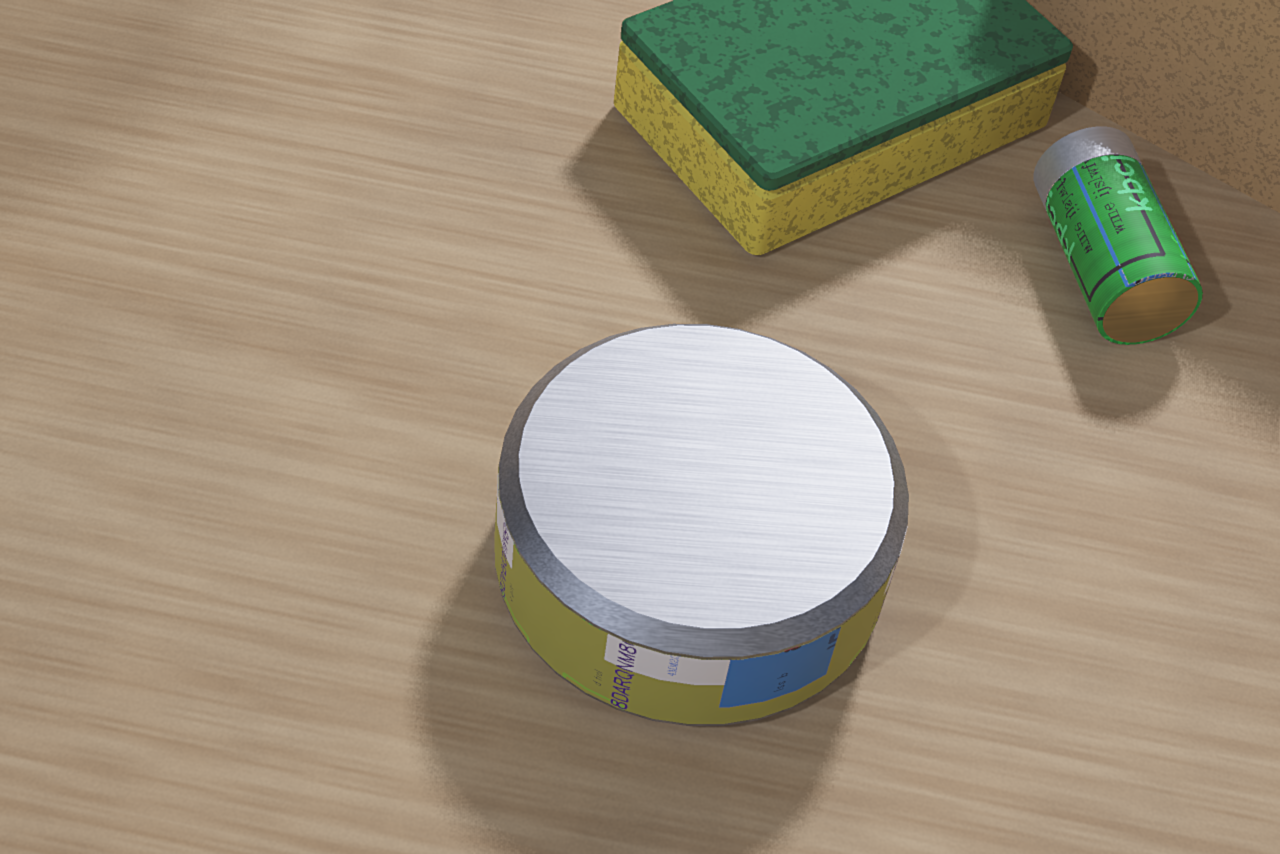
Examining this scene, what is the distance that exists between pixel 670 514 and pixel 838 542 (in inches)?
1.34

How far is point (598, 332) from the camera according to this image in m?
0.47

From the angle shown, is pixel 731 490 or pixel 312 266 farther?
pixel 312 266

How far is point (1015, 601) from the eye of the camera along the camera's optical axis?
1.426ft

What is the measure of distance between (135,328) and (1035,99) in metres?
0.23

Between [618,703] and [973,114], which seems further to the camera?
[973,114]

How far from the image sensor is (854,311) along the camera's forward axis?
0.48m

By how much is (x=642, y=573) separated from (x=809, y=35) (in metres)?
0.17

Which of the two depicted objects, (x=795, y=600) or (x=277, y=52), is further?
(x=277, y=52)

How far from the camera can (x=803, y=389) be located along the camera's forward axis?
42.1 centimetres

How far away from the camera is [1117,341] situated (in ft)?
1.58

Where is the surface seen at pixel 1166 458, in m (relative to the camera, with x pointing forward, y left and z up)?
(0.463, -0.123, -0.007)

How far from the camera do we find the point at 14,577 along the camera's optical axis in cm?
41.6

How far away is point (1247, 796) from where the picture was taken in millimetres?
410

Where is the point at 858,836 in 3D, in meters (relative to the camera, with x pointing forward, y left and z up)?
(0.396, -0.044, -0.082)

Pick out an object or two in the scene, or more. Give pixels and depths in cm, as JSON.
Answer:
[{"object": "battery", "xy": [1116, 236], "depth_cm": 47.3}]

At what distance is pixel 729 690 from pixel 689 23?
0.19m

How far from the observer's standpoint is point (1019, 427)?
0.47 meters
